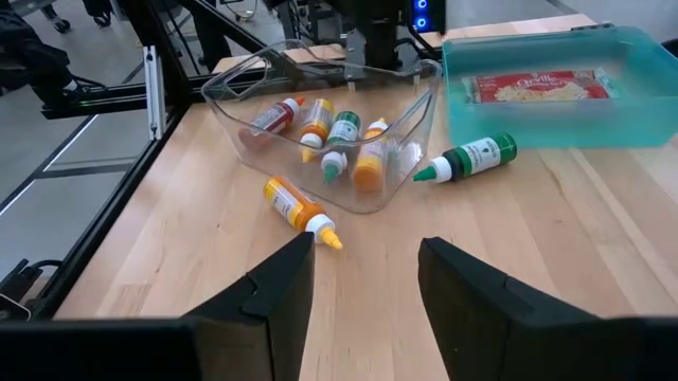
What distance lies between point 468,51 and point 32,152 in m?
2.800

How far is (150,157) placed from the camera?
0.516m

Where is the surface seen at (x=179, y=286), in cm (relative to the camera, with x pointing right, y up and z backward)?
(-15.8, -9.7, -34.1)

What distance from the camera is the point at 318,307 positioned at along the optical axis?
0.998 feet

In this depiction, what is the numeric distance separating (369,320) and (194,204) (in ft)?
0.856

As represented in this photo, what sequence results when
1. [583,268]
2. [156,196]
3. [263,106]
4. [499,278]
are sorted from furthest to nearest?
[263,106], [156,196], [583,268], [499,278]

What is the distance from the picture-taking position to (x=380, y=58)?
0.560 m

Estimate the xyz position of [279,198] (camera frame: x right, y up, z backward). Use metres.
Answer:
(-0.063, -0.010, -0.366)

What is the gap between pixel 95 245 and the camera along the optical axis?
404 millimetres

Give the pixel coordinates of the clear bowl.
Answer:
(238, 101)

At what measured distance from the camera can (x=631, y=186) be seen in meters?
0.352

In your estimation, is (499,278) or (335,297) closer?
(499,278)

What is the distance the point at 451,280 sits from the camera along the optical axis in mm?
80

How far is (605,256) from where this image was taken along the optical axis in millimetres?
301

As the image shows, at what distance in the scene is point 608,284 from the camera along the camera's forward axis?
28.3 cm

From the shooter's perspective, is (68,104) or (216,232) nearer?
(216,232)

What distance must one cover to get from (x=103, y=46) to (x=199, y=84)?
3.795 m

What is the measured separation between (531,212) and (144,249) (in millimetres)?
417
